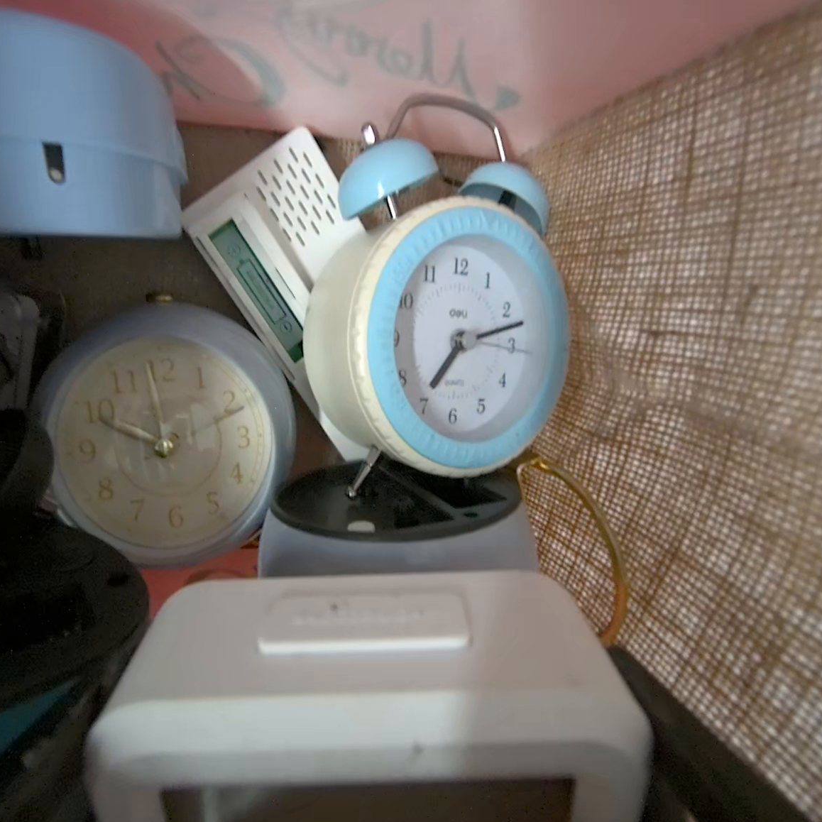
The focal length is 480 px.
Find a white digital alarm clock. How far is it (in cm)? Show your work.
Location: (403, 711)
Opposite edges: (103, 711), (641, 711)
Span in the image = 641 - 103 = 538 px
Real span: about 7.0 cm
Depth = focal length * real span / span in the image = 480 * 7.0 / 538 = 6.2 cm
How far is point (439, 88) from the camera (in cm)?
14.7
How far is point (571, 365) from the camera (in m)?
0.166
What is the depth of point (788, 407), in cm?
9.8
